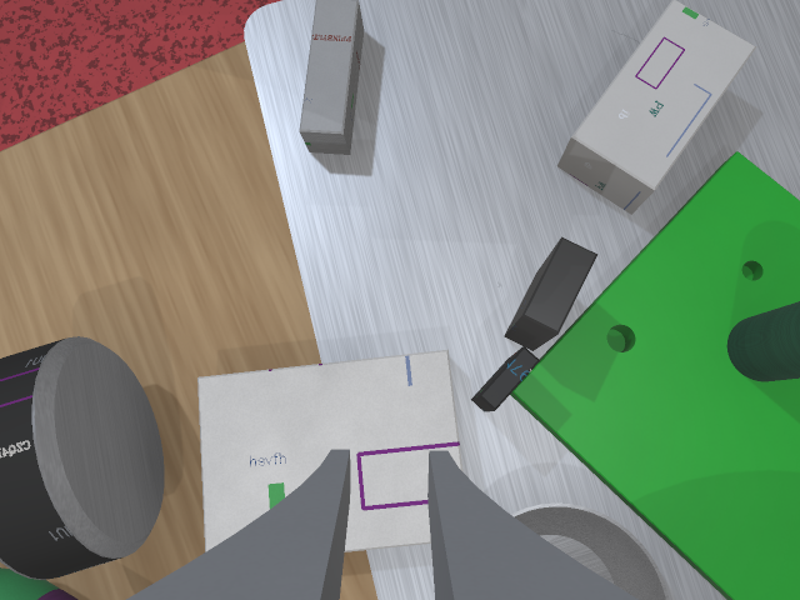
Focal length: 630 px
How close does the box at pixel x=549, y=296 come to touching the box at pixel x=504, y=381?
0.3 inches
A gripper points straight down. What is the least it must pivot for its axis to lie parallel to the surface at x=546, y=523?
46°
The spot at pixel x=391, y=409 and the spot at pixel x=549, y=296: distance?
3.1 inches
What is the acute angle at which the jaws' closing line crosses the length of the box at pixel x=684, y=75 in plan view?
54°
